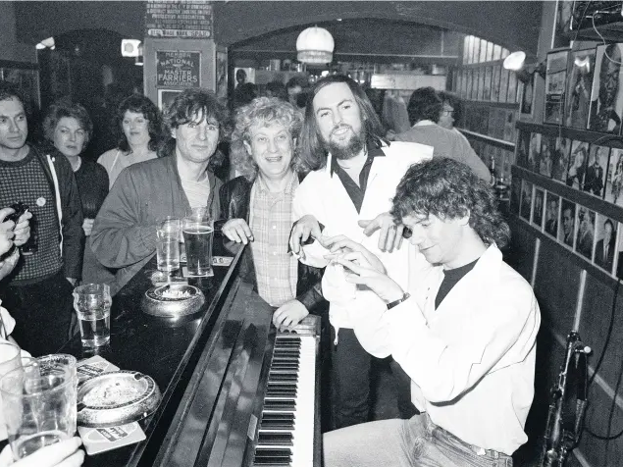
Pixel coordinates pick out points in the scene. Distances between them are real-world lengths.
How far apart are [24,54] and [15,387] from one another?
6.89 metres

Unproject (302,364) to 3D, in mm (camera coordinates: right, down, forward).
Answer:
(-37, 552, 2149)

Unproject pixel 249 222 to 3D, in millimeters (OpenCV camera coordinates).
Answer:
(-332, -61, 2737)

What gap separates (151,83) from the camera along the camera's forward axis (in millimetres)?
6359

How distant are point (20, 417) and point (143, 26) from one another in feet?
20.6

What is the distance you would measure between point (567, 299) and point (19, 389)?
353cm

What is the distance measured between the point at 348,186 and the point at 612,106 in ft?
5.46

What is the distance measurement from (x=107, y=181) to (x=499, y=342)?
3.14 metres

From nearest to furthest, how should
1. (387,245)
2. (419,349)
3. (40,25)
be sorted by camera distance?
1. (419,349)
2. (387,245)
3. (40,25)

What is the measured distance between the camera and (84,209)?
3655 millimetres

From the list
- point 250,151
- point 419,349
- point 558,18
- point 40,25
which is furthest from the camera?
point 40,25

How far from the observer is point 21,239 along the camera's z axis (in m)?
2.49

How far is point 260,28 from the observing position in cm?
622

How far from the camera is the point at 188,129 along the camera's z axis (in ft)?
9.17

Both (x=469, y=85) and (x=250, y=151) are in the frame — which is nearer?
(x=250, y=151)

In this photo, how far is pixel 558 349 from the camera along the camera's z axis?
3.76 m

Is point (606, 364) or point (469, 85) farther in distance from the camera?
point (469, 85)

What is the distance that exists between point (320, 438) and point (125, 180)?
174cm

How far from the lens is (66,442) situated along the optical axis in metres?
0.85

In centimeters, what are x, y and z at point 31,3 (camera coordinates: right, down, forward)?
(-354, -291, 646)

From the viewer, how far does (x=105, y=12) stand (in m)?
6.29

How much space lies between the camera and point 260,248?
2.66 metres

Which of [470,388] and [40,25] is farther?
[40,25]
